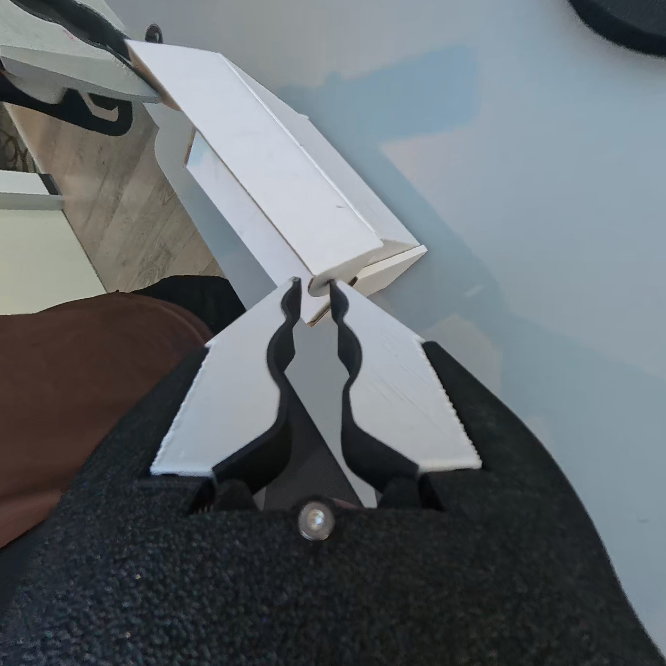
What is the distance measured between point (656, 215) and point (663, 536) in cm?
21.4

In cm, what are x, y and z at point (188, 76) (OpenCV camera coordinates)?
(-7.5, -13.3, 15.5)

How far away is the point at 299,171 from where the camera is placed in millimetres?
156

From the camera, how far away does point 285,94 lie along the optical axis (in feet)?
0.907

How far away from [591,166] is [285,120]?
0.191m

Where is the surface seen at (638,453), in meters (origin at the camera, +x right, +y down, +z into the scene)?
(0.203, 0.078, 0.231)

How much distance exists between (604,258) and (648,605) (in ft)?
0.831

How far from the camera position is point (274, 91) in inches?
11.05

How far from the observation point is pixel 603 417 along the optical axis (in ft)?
0.768

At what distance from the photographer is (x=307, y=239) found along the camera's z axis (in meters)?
0.141

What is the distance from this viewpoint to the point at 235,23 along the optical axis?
11.04 inches

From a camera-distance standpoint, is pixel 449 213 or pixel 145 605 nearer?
pixel 145 605

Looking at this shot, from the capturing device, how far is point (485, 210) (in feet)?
0.755

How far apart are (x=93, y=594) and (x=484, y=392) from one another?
83 millimetres

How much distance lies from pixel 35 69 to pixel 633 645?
25.3 cm

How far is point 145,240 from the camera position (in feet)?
5.454

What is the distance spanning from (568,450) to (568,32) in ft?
0.890

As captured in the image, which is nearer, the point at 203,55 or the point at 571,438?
the point at 203,55

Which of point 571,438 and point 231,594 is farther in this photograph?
point 571,438

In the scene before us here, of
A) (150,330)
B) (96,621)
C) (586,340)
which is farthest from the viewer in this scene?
(150,330)

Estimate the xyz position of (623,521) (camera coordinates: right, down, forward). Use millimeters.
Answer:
(205, 132, 248)

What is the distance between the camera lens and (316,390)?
1.174 ft

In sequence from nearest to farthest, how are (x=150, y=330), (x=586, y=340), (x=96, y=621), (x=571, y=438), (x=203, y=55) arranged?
(x=96, y=621)
(x=203, y=55)
(x=586, y=340)
(x=571, y=438)
(x=150, y=330)
